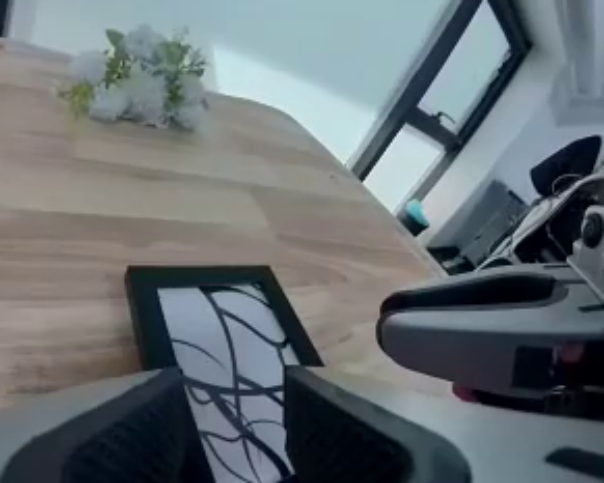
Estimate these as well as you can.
(1) Which one is farther, camera-wise: the spot at pixel (499, 88) or the spot at pixel (19, 168)? Reply in plain English.
Solution: The spot at pixel (499, 88) is the farther one.
(2) Could you estimate how far the spot at pixel (154, 345) is from the camera (cm)? Reply in plain English.
Solution: It's 14.6 centimetres away.
(3) Please tell me the depth of the spot at pixel (407, 299) as seen from the camera. (in cm) Reply in plain English.
Solution: Approximately 17.4 centimetres.
(4) How far back from the lens is the spot at pixel (393, 343) (cm)? Reply in plain English.
Solution: Approximately 14.6 centimetres.
(5) Depth of the spot at pixel (470, 260) from the viewer (cm)? Reply in plain English.
Solution: About 272.4 centimetres.
(6) Find the depth of the spot at pixel (451, 115). (in cm) Reply in plain English.
Solution: It's roughly 190.5 centimetres from the lens.
